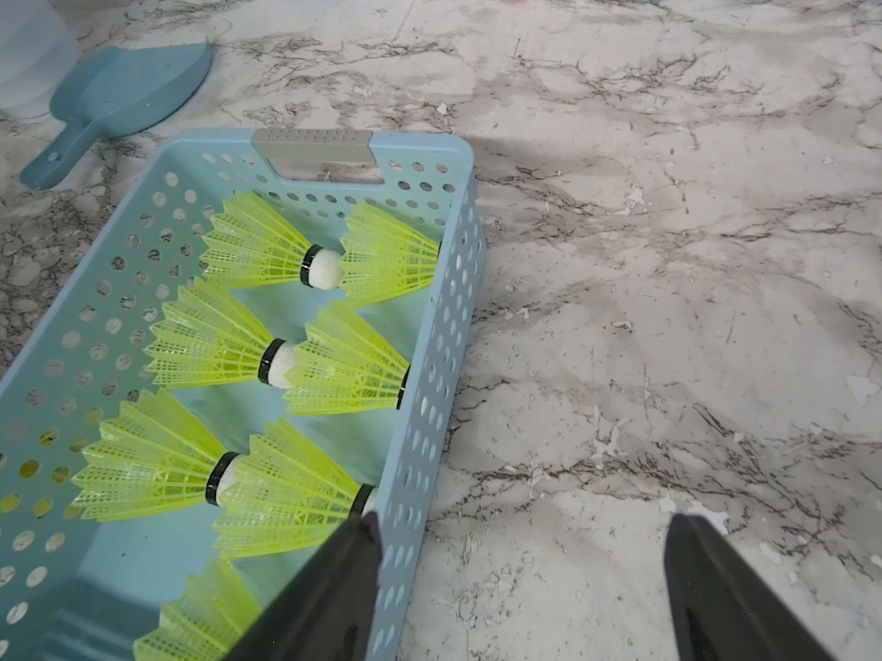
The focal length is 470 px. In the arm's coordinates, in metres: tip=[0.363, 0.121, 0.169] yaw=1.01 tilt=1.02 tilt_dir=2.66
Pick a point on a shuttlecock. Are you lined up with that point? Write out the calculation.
Shuttlecock: pixel (260, 252)
Spot straight below the gripper: (553, 575)
Error right in the picture ≈ -0.176 m
Error up in the picture ≈ 0.162 m
Picture right, in the arm's axes = (cos(yaw), sin(yaw)) = (cos(1.01), sin(1.01)) = (0.532, 0.847)
Picture up, in the arm's axes = (-sin(yaw), cos(yaw)) = (-0.847, 0.532)
Move = error right × picture right + error up × picture up = -0.176 × (0.532, 0.847) + 0.162 × (-0.847, 0.532) = (-0.231, -0.063) m
Goal = tip + move = (0.363, 0.121) + (-0.231, -0.063) = (0.132, 0.058) m
Distance to move = √((-0.231)² + (-0.063)²) = 0.239 m
Lined up (within 0.02 m)? 0.239 ≥ 0.02, so no
